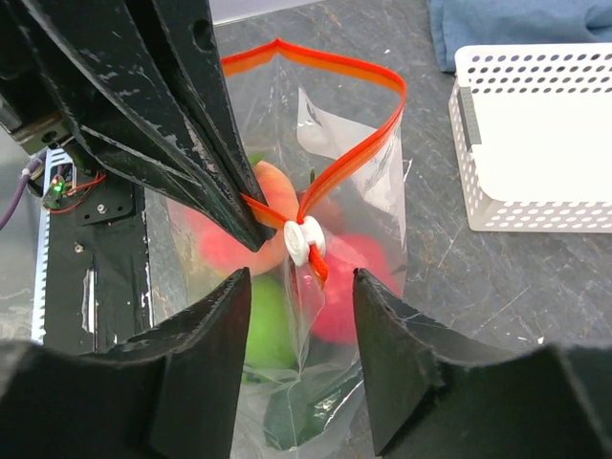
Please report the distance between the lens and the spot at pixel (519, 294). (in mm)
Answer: About 379 mm
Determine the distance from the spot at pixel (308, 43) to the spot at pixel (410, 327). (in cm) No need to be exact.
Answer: About 57 cm
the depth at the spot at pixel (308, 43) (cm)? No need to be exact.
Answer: About 57 cm
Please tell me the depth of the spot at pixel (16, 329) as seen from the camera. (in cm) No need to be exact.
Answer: About 39 cm
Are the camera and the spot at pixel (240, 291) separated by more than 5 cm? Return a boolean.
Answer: True
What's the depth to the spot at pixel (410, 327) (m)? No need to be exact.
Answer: About 0.09 m
